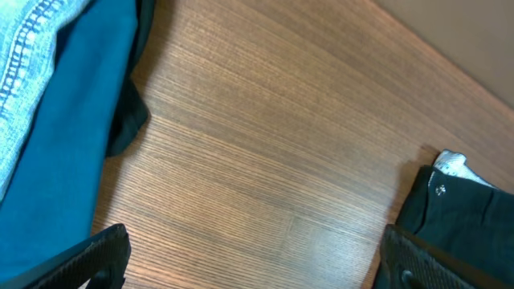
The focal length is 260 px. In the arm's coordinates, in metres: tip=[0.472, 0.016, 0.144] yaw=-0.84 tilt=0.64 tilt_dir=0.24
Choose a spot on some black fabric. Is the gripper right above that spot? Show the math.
Black fabric: at (131, 112)
Spot straight below the gripper: (201, 197)
Error right in the picture ~ -0.060 m
Error up in the picture ~ 0.070 m
Picture right, in the arm's axes = (cos(yaw), sin(yaw)) = (cos(-0.84), sin(-0.84)) = (0.667, -0.745)
Picture up, in the arm's axes = (-sin(yaw), cos(yaw)) = (0.745, 0.667)
Move = error right * picture right + error up * picture up = -0.060 * (0.667, -0.745) + 0.070 * (0.745, 0.667) = (0.012, 0.091) m
New position = tip + move = (0.472, 0.016) + (0.012, 0.091) = (0.484, 0.107) m
Distance to move = sqrt(0.012**2 + 0.091**2) = 0.092 m
Lined up (within 0.02 m)? 0.092 >= 0.02, so no
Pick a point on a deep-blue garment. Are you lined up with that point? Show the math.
Deep-blue garment: at (46, 205)
Spot straight below the gripper: (201, 197)
Error right in the picture ~ -0.111 m
Error up in the picture ~ -0.001 m
Picture right, in the arm's axes = (cos(yaw), sin(yaw)) = (cos(-0.84), sin(-0.84)) = (0.667, -0.745)
Picture up, in the arm's axes = (-sin(yaw), cos(yaw)) = (0.745, 0.667)
Move = error right * picture right + error up * picture up = -0.111 * (0.667, -0.745) + (-0.001) * (0.745, 0.667) = (-0.075, 0.082) m
New position = tip + move = (0.472, 0.016) + (-0.075, 0.082) = (0.397, 0.098) m
Distance to move = sqrt((-0.075)**2 + 0.082**2) = 0.111 m
Lined up (within 0.02 m)? 0.111 >= 0.02, so no
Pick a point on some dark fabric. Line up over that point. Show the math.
Dark fabric: at (461, 220)
Spot straight below the gripper: (201, 197)
Error right in the picture ~ 0.334 m
Error up in the picture ~ -0.039 m
Picture right, in the arm's axes = (cos(yaw), sin(yaw)) = (cos(-0.84), sin(-0.84)) = (0.667, -0.745)
Picture up, in the arm's axes = (-sin(yaw), cos(yaw)) = (0.745, 0.667)
Move = error right * picture right + error up * picture up = 0.334 * (0.667, -0.745) + (-0.039) * (0.745, 0.667) = (0.194, -0.275) m
New position = tip + move = (0.472, 0.016) + (0.194, -0.275) = (0.666, -0.259) m
Distance to move = sqrt(0.194**2 + (-0.275)**2) = 0.337 m
Already lined up (within 0.02 m)? 0.337 >= 0.02, so no
